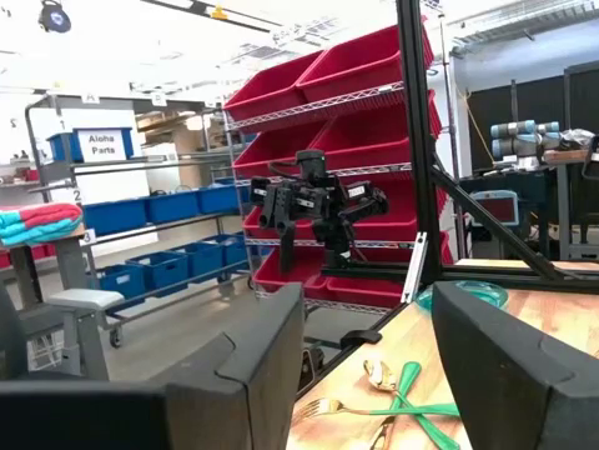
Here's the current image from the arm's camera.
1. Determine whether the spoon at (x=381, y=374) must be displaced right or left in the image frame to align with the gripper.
left
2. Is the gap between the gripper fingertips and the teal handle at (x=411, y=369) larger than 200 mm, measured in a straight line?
yes
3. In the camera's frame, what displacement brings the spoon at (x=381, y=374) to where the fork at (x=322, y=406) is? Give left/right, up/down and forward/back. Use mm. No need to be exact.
left: 70 mm / down: 21 mm / back: 41 mm
